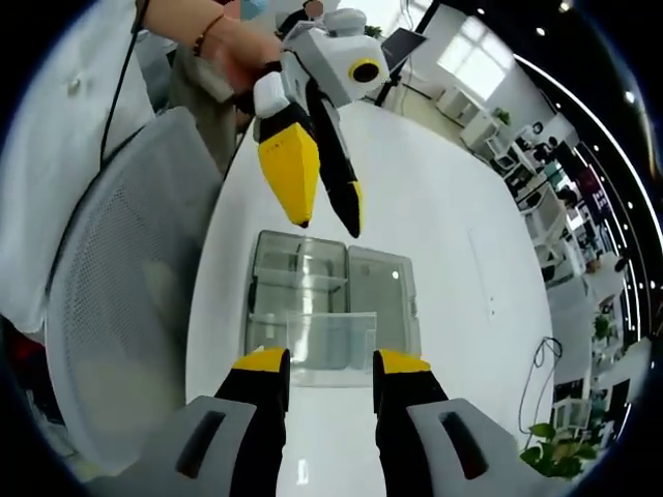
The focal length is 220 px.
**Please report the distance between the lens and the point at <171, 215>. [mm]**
Approx. 232 millimeters.

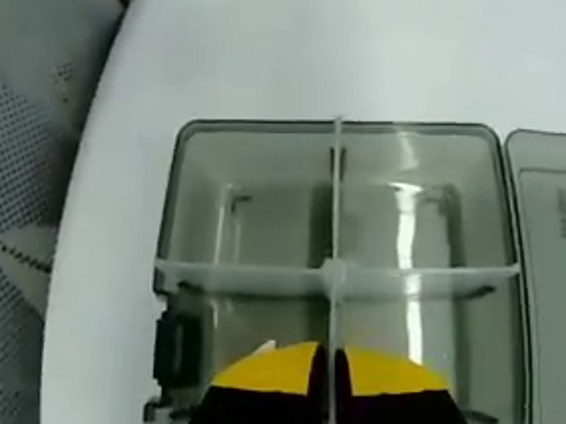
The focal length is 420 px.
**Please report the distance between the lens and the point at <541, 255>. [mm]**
Approx. 136 millimeters.

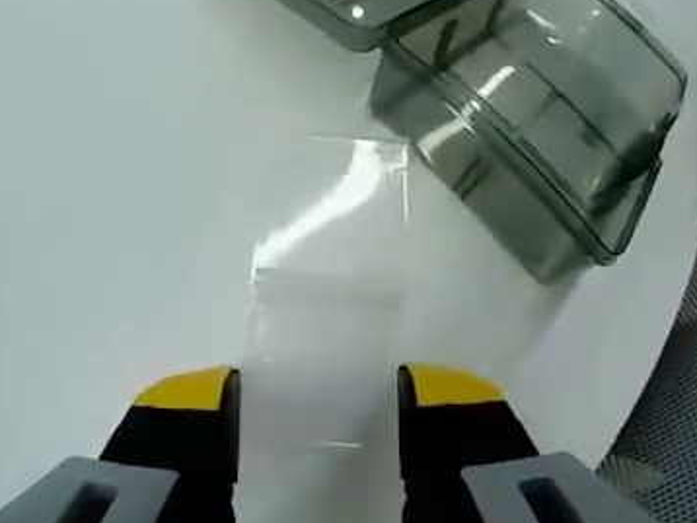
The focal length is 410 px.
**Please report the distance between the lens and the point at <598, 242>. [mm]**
Approx. 116 millimeters.

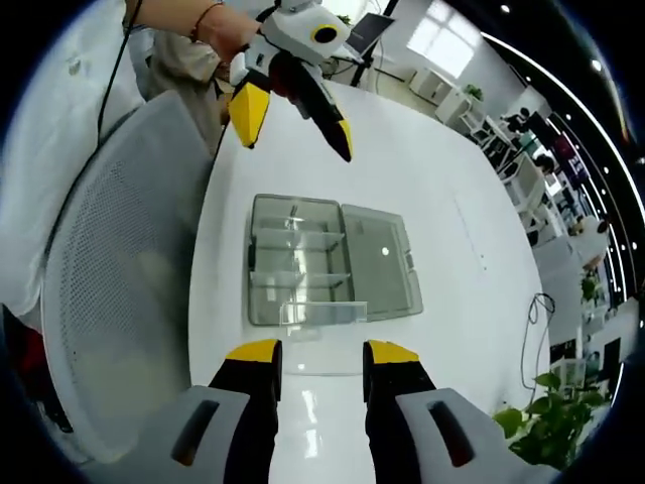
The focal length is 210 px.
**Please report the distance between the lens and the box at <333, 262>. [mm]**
Approx. 293 millimeters.

